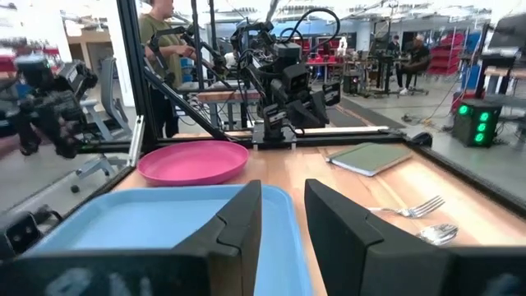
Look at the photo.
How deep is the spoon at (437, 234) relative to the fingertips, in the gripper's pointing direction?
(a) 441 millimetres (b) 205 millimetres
b
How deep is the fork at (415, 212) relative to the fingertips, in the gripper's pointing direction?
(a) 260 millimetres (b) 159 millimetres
a
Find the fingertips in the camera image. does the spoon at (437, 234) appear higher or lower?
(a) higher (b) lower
b
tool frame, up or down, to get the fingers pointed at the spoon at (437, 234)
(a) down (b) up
a
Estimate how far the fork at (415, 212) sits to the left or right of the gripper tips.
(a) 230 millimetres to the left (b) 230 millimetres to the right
b
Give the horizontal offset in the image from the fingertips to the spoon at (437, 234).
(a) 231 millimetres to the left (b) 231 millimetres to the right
b
